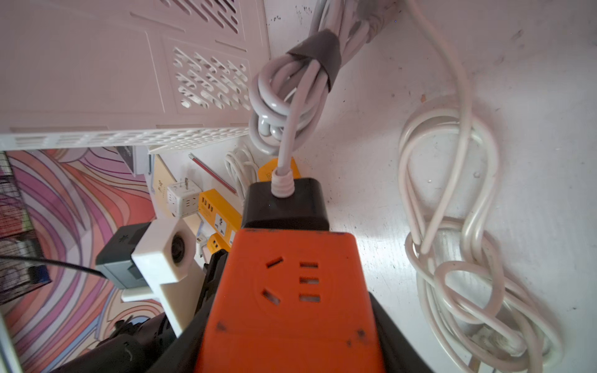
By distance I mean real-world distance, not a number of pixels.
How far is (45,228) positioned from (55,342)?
0.283 m

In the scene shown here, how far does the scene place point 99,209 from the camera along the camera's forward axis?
656 mm

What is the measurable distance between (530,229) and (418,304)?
12.1cm

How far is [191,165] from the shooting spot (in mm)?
493

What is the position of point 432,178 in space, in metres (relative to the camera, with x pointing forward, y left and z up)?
(0.199, -0.136, 0.007)

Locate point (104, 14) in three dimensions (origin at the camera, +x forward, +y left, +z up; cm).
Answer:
(15.4, 13.7, 11.9)

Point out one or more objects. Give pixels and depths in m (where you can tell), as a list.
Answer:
- orange socket [291, 291]: 0.076 m
- black plug [283, 207]

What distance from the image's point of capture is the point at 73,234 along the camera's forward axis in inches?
23.84

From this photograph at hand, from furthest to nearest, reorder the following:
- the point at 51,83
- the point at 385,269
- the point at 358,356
the point at 385,269
the point at 51,83
the point at 358,356

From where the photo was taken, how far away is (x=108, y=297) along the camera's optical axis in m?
0.646

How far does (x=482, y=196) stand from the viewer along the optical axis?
16.6 cm

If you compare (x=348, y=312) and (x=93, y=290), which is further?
(x=93, y=290)

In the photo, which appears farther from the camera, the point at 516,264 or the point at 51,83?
the point at 516,264

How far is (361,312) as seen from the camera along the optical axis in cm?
7.1

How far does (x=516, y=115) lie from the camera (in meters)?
0.157

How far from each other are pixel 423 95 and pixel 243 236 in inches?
7.80

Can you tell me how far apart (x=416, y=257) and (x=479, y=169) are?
87mm

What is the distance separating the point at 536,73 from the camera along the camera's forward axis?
0.486ft
